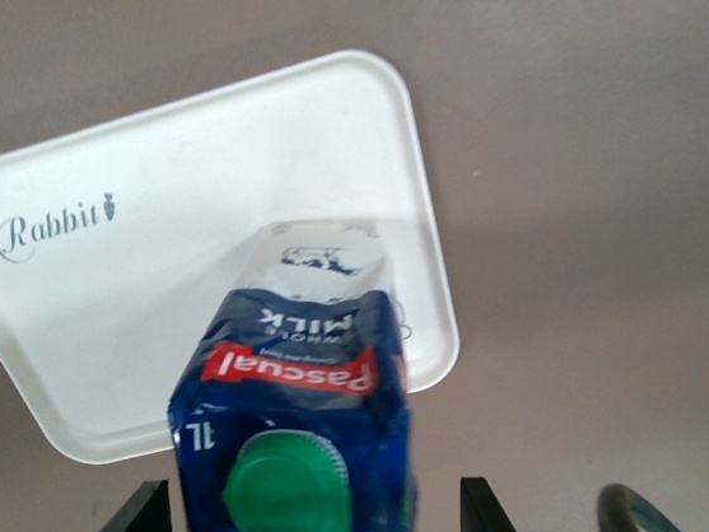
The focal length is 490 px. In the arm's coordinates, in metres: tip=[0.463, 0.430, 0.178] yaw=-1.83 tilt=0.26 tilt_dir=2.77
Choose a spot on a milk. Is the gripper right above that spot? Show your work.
Milk: pixel (294, 407)
Where the gripper would land: (315, 486)
Gap right in the image ~ -0.004 m
Gap up in the image ~ 0.038 m
Image right, in the arm's axes = (cos(yaw), sin(yaw)) = (cos(-1.83), sin(-1.83)) = (-0.256, -0.967)
Image up, in the arm's axes = (-sin(yaw), cos(yaw)) = (0.967, -0.256)
Move = gap right * image right + gap up * image up = -0.004 * (-0.256, -0.967) + 0.038 * (0.967, -0.256) = (0.038, -0.006) m
Goal = tip + move = (0.463, 0.430) + (0.038, -0.006) = (0.501, 0.424) m
Distance to move = sqrt(0.038**2 + (-0.006)**2) = 0.038 m
Lined up (within 0.02 m)? 0.038 >= 0.02, so no
